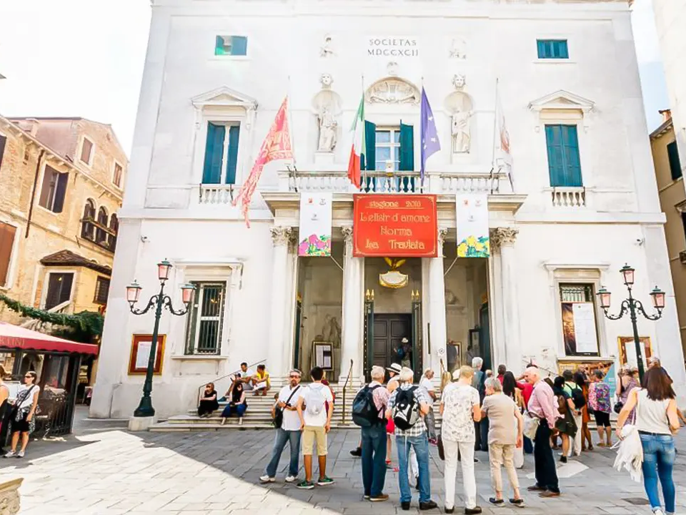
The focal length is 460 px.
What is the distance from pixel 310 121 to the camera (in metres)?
17.8

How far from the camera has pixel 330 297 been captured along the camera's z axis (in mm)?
18000

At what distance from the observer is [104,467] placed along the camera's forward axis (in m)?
8.05

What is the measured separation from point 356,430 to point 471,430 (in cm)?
722

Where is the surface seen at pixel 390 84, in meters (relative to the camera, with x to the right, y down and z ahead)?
(1.94, -6.91, 18.13)

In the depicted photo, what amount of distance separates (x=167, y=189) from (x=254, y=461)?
11.9 meters

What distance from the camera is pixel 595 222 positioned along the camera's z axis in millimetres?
15888

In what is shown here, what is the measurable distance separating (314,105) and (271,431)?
12096mm

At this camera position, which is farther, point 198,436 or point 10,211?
point 10,211

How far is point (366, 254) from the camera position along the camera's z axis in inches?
582

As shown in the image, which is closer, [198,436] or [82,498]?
[82,498]

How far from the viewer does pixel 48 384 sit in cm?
1338

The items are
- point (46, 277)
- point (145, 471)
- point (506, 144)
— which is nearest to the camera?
point (145, 471)

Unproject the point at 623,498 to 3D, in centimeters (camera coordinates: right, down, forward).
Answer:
(370, 317, 572)

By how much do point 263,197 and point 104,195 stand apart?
14.5 metres

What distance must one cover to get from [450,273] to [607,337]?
6.00 meters

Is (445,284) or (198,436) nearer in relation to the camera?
(198,436)

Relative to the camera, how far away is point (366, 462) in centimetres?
597

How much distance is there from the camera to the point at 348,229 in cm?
1523

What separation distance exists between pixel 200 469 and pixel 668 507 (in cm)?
670

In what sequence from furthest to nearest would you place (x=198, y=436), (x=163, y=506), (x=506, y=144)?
(x=506, y=144) > (x=198, y=436) > (x=163, y=506)

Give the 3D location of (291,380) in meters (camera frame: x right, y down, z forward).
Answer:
(-0.75, 1.84, 6.95)

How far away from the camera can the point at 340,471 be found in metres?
7.57
